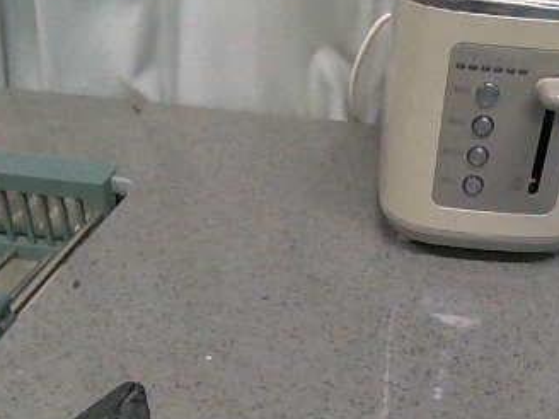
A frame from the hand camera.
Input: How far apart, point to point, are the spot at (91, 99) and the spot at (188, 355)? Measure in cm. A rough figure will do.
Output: 46 cm.
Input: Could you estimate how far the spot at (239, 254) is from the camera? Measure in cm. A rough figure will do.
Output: 49 cm.
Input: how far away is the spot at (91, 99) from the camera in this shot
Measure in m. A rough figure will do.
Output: 0.78 m.
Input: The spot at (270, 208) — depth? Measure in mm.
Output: 556 mm.
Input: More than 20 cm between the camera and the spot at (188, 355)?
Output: Yes.
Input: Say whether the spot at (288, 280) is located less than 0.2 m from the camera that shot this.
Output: No.
